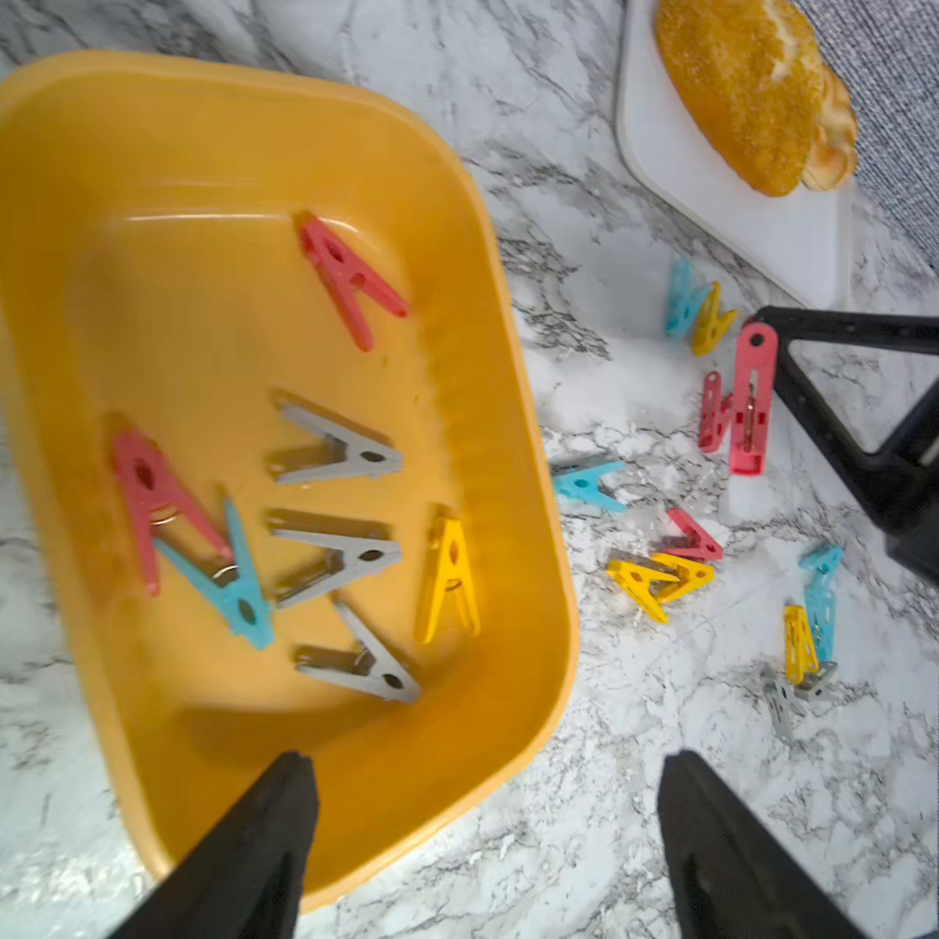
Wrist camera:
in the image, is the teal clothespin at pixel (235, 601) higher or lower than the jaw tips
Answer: higher
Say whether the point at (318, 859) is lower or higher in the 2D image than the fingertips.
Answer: lower
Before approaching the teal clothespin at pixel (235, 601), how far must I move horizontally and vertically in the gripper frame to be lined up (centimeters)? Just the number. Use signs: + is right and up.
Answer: -9.0, -4.0
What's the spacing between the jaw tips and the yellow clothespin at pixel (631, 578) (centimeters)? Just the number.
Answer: 23.5
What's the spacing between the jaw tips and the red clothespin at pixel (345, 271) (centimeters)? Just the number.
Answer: 19.7
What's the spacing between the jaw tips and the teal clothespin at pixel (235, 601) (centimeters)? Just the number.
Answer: 13.6
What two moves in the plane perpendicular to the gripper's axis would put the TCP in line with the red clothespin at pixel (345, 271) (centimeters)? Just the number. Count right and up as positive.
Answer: -5.6, 6.0
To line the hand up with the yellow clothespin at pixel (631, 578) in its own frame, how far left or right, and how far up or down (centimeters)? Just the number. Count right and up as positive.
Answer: 9.3, -10.3
